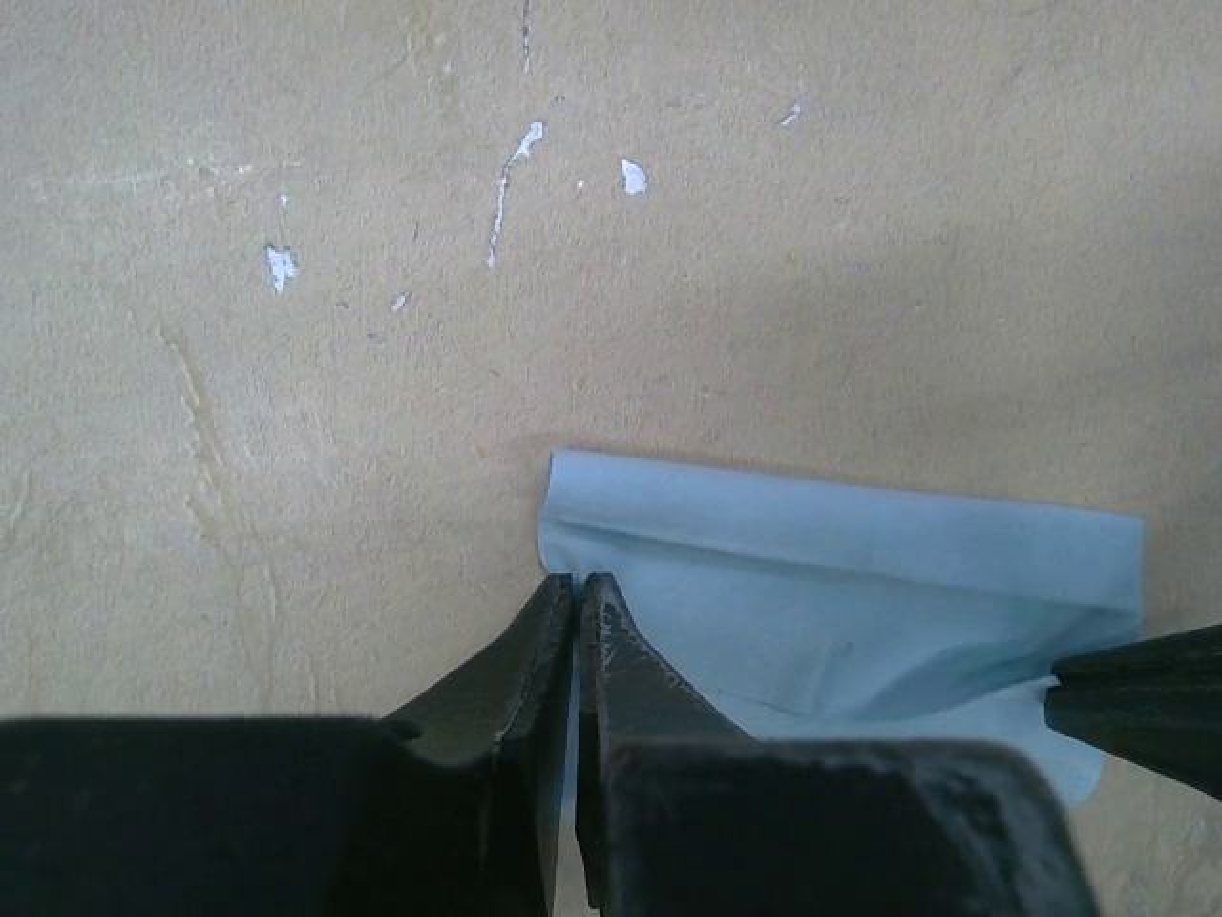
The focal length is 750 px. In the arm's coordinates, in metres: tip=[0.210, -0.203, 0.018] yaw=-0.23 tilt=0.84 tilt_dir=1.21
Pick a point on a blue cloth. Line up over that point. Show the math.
Blue cloth: pixel (858, 595)
Going straight down, the gripper lands at: (576, 585)
Gap right in the image ≈ 0.061 m
Gap up in the image ≈ -0.003 m
Image right, in the arm's axes = (cos(yaw), sin(yaw)) = (cos(-0.23), sin(-0.23)) = (0.974, -0.228)
Image up, in the arm's axes = (-sin(yaw), cos(yaw)) = (0.228, 0.974)
Move = gap right · image right + gap up · image up = 0.061 · (0.974, -0.228) + (-0.003) · (0.228, 0.974) = (0.059, -0.017) m
Goal = tip + move = (0.210, -0.203) + (0.059, -0.017) = (0.269, -0.220) m
Distance to move = √(0.059² + (-0.017)²) = 0.061 m
Lined up to begin with (within 0.02 m)? 0.061 ≥ 0.02, so no
